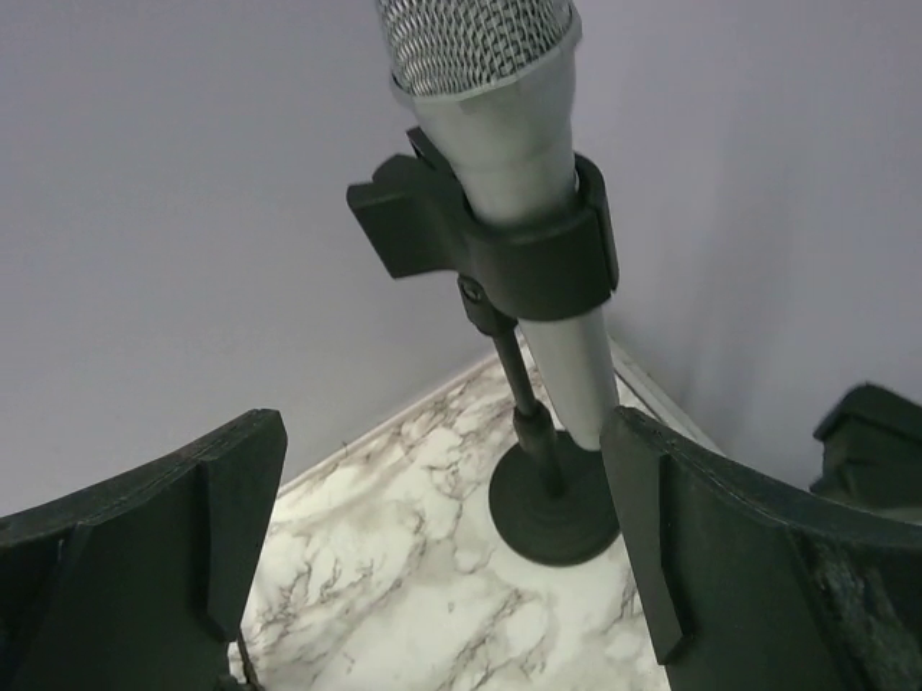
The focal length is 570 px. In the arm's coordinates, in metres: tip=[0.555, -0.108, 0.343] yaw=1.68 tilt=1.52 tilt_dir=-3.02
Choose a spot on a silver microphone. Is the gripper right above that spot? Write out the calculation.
Silver microphone: pixel (522, 151)
Going straight down, the gripper lands at: (568, 641)
Offset right in the image ~ 0.031 m, ignoring height (the point only appears left of the landing spot because of the viewpoint)
Offset up in the image ~ 0.054 m
Image right, in the arm's axes = (cos(yaw), sin(yaw)) = (cos(1.68), sin(1.68)) = (-0.109, 0.994)
Image up, in the arm's axes = (-sin(yaw), cos(yaw)) = (-0.994, -0.109)
Move = offset right * image right + offset up * image up = 0.031 * (-0.109, 0.994) + 0.054 * (-0.994, -0.109) = (-0.057, 0.025) m
Goal = tip + move = (0.555, -0.108) + (-0.057, 0.025) = (0.498, -0.083) m
Length of the move = sqrt((-0.057)**2 + 0.025**2) = 0.062 m
Lined up (within 0.02 m)? 0.062 >= 0.02, so no
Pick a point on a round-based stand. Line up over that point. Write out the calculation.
Round-based stand: pixel (553, 507)
Going straight down, the gripper lands at: (568, 641)
Offset right in the image ~ 0.000 m
Offset up in the image ~ 0.093 m
Image right, in the arm's axes = (cos(yaw), sin(yaw)) = (cos(1.68), sin(1.68)) = (-0.109, 0.994)
Image up, in the arm's axes = (-sin(yaw), cos(yaw)) = (-0.994, -0.109)
Move = offset right * image right + offset up * image up = 0.000 * (-0.109, 0.994) + 0.093 * (-0.994, -0.109) = (-0.092, -0.010) m
Goal = tip + move = (0.555, -0.108) + (-0.092, -0.010) = (0.463, -0.118) m
Length of the move = sqrt((-0.092)**2 + (-0.010)**2) = 0.093 m
Already lined up (within 0.02 m)? 0.093 >= 0.02, so no
